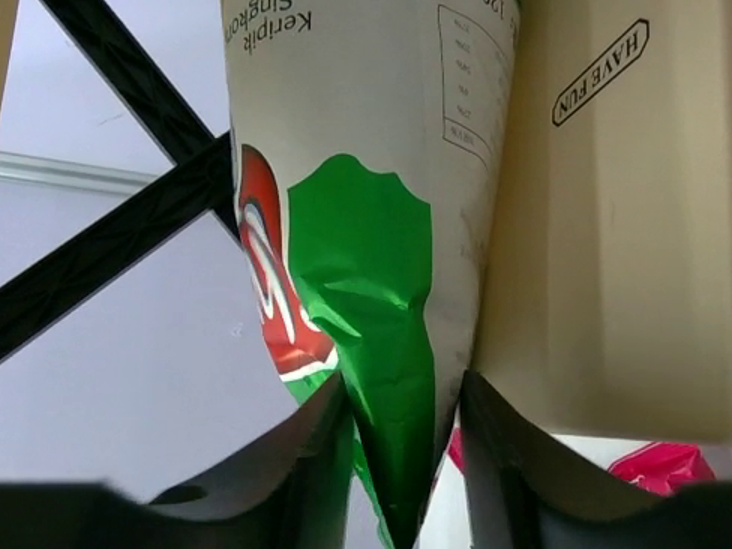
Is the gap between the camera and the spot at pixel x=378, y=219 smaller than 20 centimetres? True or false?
True

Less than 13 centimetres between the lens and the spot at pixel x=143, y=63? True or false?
False

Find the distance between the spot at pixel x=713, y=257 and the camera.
It's roughly 10.0 centimetres from the lens.

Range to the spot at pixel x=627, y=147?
I'd say 12.9 centimetres.

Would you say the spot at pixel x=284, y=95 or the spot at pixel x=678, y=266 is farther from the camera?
The spot at pixel x=284, y=95 is deeper.

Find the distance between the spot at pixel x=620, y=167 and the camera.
It's roughly 13.1 centimetres from the lens.

